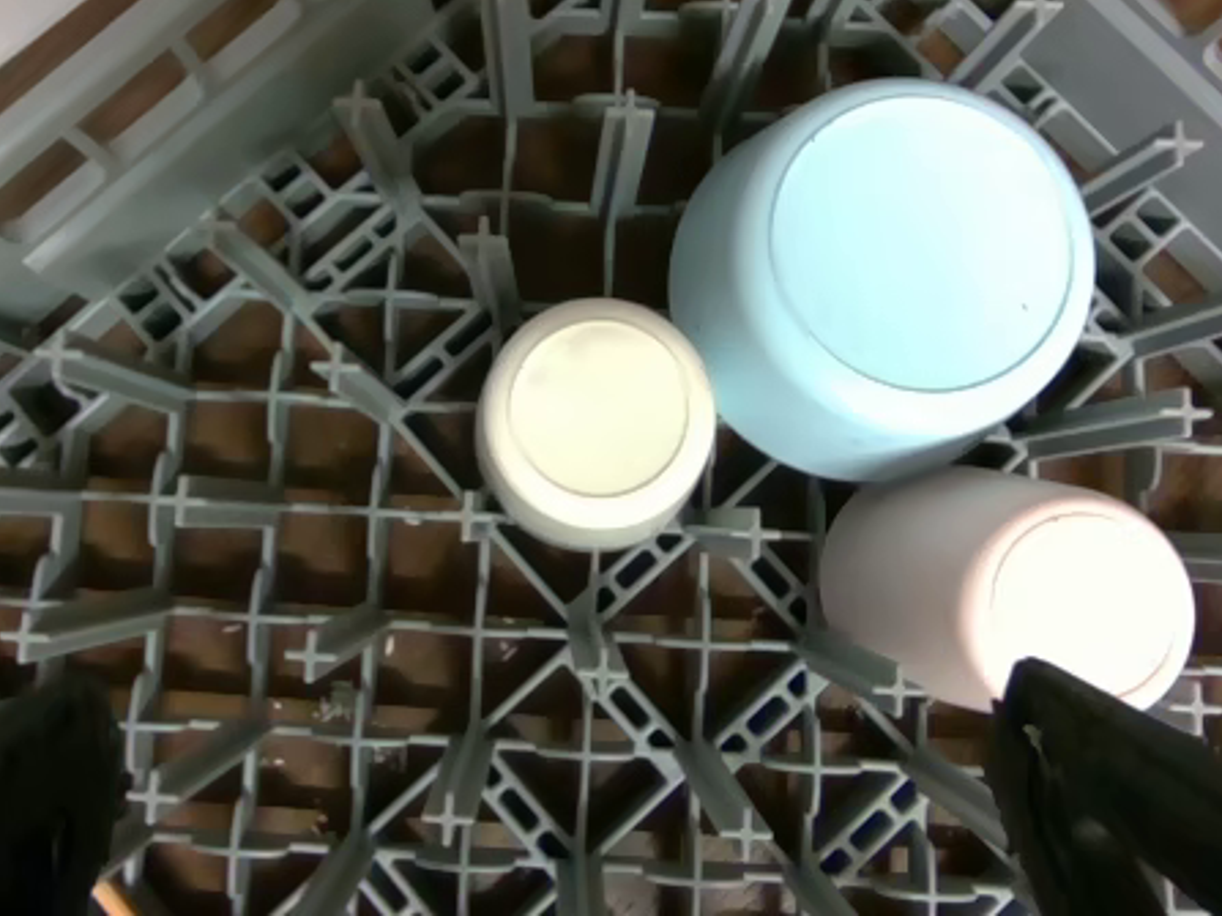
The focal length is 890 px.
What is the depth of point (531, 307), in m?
0.32
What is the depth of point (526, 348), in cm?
22.3
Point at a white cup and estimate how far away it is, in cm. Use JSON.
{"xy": [993, 570], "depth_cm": 22.0}
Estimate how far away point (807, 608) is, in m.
0.30
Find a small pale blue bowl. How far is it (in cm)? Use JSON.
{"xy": [884, 236], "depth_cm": 23.2}
